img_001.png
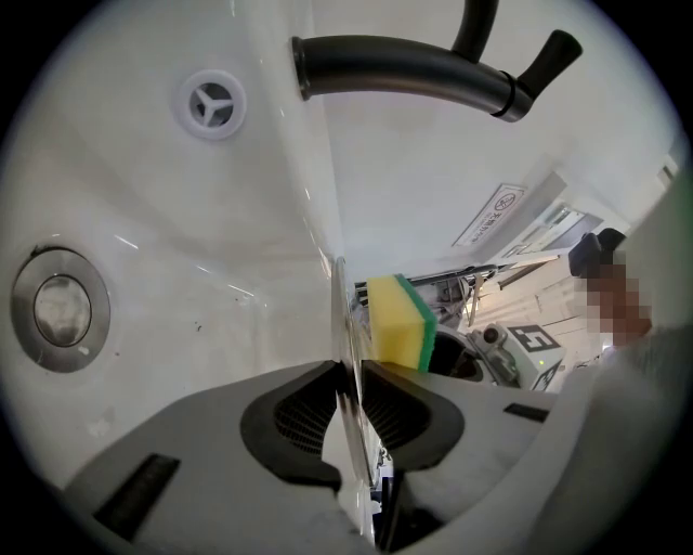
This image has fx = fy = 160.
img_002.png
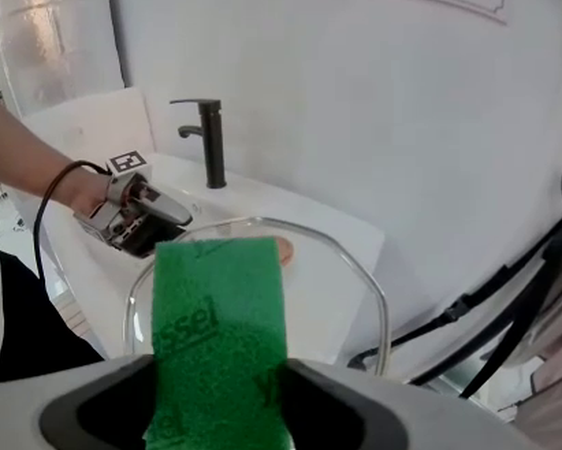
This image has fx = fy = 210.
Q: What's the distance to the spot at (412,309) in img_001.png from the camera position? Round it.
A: about 8 cm
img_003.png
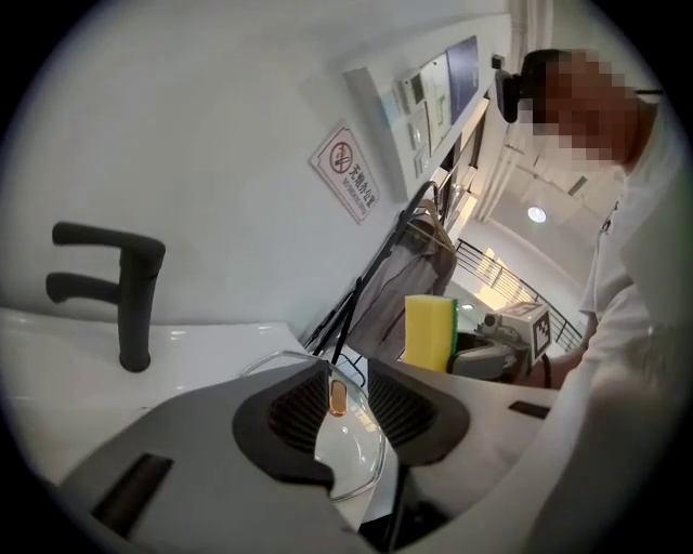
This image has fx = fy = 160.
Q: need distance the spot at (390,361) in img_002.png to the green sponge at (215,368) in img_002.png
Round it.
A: about 53 cm
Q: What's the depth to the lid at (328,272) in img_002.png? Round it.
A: about 28 cm
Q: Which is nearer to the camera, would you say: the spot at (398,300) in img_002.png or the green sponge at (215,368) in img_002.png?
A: the green sponge at (215,368) in img_002.png
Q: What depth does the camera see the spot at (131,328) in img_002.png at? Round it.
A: about 17 cm
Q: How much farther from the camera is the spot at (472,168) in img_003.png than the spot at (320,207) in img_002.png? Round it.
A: 247 cm
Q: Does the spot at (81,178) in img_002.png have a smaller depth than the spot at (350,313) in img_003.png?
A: yes
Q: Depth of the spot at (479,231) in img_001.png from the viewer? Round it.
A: about 42 cm
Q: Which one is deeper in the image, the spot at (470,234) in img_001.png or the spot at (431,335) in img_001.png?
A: the spot at (470,234) in img_001.png
